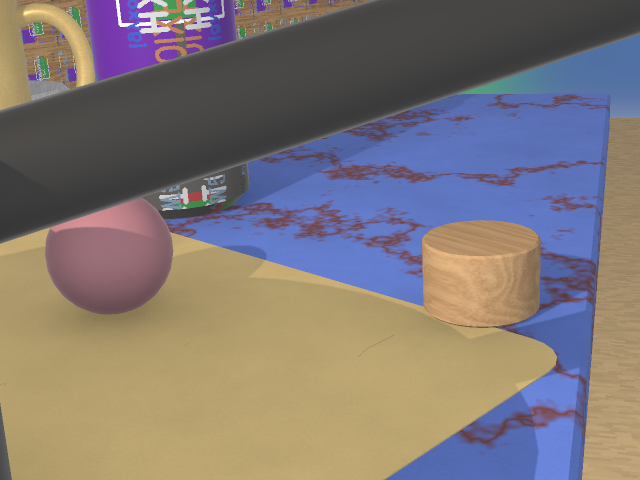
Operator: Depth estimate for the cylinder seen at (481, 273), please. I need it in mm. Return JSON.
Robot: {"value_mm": 292}
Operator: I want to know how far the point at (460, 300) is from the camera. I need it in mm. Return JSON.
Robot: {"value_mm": 297}
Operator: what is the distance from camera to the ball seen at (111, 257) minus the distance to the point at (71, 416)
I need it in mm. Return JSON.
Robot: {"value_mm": 45}
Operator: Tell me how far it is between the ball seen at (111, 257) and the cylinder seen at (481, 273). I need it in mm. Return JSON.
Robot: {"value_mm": 117}
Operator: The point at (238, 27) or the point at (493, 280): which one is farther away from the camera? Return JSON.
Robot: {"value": "point at (238, 27)"}
